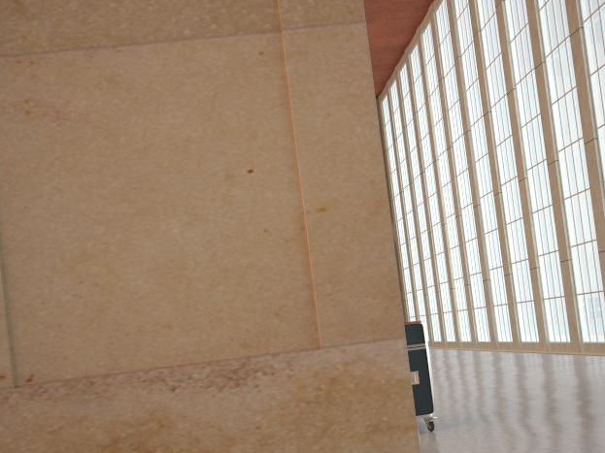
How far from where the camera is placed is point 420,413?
11526 millimetres

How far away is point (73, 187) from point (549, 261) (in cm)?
2864

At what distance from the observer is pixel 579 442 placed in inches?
360

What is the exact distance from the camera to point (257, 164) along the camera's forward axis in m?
5.58

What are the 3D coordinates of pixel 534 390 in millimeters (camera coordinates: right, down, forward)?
(4228, 2981, 15372)

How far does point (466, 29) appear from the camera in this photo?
39.7 metres

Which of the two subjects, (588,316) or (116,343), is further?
(588,316)

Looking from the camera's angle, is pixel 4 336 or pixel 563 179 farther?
pixel 563 179

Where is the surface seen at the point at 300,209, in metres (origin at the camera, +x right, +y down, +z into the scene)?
(-0.01, -0.11, 5.56)

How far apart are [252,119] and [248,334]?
1.38 m

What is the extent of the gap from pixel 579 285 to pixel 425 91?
67.9 feet

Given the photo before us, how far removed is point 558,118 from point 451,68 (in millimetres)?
13518

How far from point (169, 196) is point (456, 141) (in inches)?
1521

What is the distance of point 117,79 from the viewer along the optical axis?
559 cm

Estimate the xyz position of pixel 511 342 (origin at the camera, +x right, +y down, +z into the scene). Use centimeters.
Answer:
(913, 508, 3712)

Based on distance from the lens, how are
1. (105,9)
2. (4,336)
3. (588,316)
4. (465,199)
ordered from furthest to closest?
(465,199), (588,316), (105,9), (4,336)

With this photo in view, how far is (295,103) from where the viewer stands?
563 centimetres

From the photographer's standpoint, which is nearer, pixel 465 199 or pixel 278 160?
pixel 278 160

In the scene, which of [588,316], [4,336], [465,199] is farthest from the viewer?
[465,199]

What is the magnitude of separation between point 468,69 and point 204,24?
3572cm

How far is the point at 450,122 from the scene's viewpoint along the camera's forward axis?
43.8 m

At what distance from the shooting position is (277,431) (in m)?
5.34

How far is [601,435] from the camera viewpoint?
9.47 m
